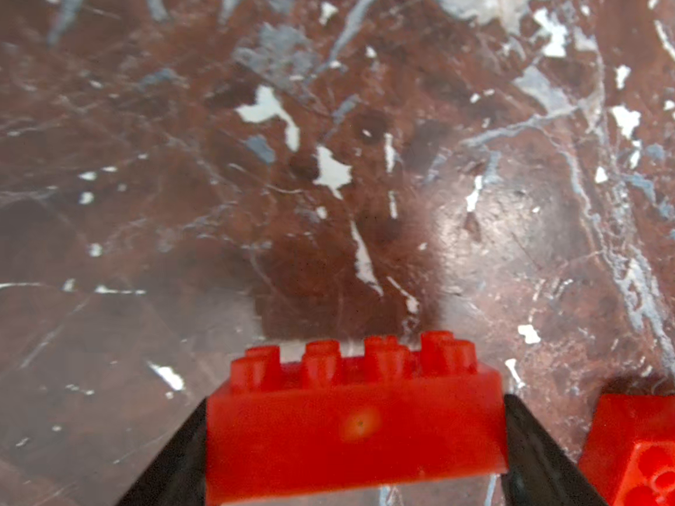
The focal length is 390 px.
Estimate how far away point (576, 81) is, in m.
0.105
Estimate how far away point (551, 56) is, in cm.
10.2
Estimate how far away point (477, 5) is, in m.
0.098
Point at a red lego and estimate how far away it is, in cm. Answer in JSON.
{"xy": [326, 422], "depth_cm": 8.4}
